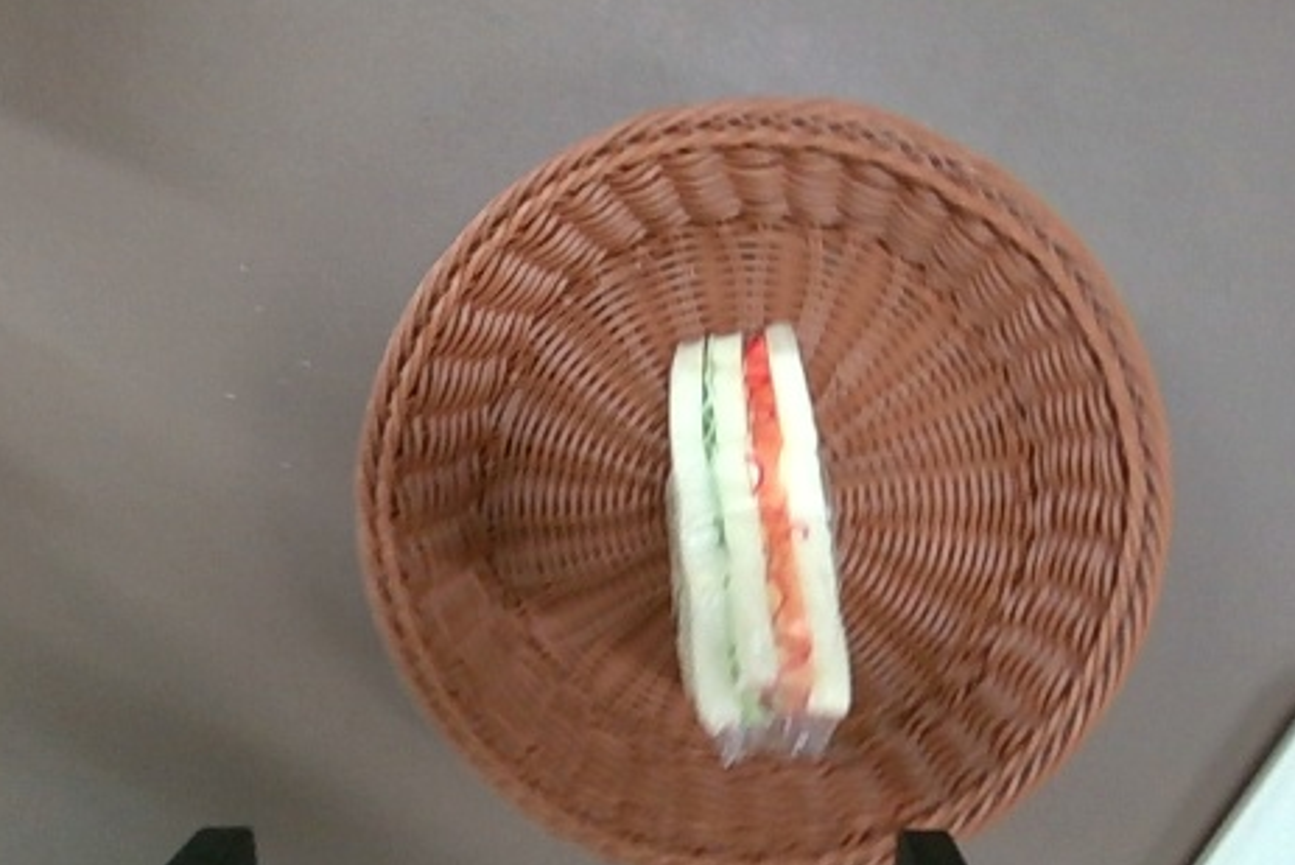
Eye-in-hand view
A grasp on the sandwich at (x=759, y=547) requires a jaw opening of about 0.05 metres.
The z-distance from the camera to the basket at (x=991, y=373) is 0.42 metres.
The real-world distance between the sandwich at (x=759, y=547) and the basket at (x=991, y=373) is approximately 0.13 metres.
